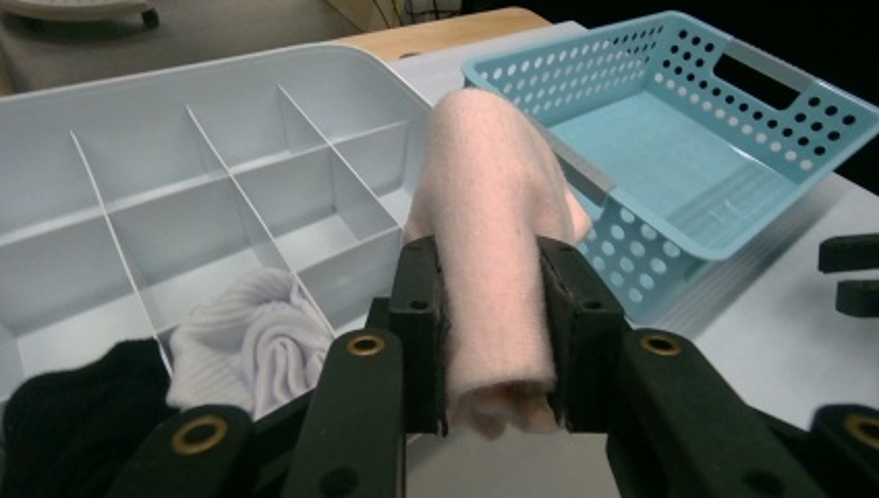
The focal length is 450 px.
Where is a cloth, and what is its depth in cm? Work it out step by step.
Location: (251, 341)
Edges: (168, 402), (315, 308)
Span in pixels = sqrt((315 - 168)^2 + (402 - 308)^2) = 174 px
Physical span: about 6.6 cm
Distance = focal length * physical span / span in pixels = 450 * 6.6 / 174 = 17.1 cm
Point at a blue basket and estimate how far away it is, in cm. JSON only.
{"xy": [691, 160], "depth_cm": 42.2}
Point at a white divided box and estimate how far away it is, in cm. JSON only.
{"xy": [117, 194], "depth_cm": 29.0}
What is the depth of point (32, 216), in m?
0.268
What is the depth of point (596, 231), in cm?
28.2
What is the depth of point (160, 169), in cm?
29.7
